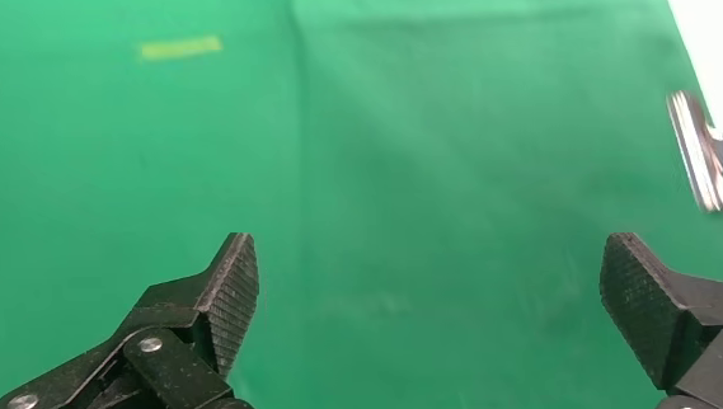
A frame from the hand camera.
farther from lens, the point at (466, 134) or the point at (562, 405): The point at (466, 134).
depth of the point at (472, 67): 304 mm.
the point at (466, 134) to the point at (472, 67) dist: 42 mm.
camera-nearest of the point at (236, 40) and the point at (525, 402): The point at (525, 402).
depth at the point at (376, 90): 302 mm.
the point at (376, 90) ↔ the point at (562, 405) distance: 183 mm.
